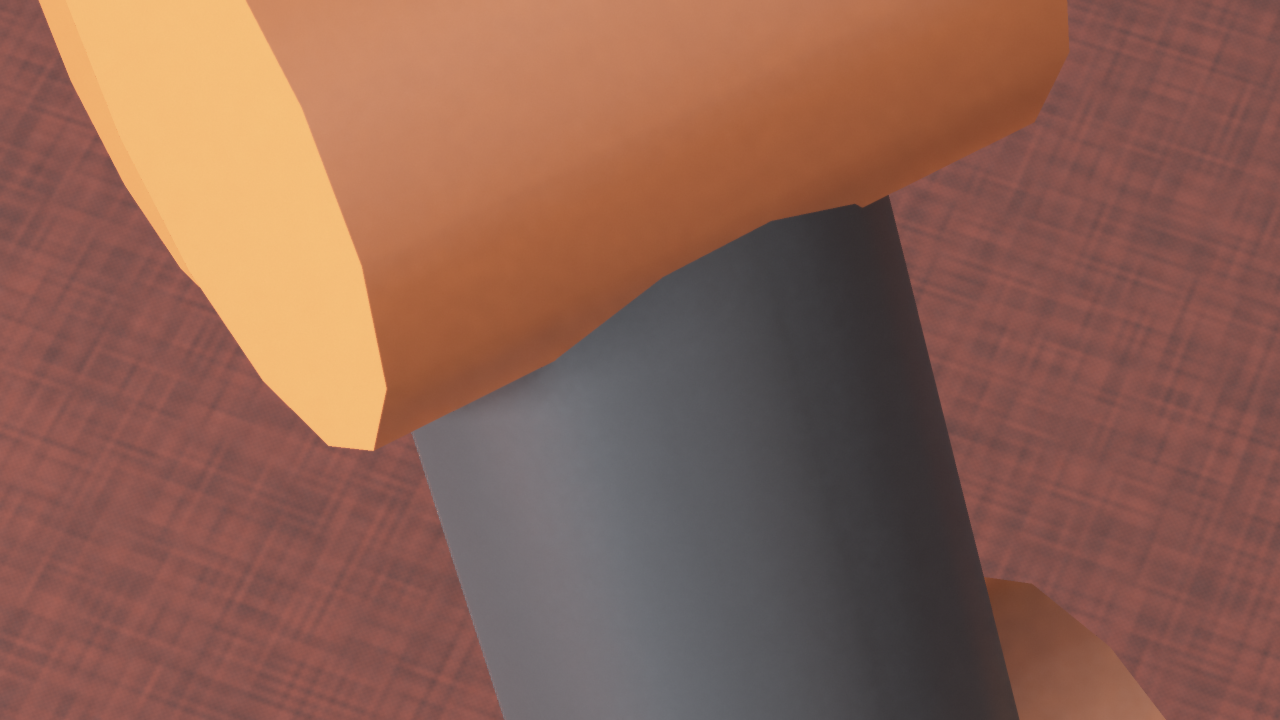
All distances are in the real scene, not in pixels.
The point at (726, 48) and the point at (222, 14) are 5.8 centimeters apart.
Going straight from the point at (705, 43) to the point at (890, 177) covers 4.5 centimeters.
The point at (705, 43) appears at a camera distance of 50.7 centimeters.
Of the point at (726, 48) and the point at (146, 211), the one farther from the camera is the point at (146, 211).
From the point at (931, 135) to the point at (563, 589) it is 7.5 centimeters.
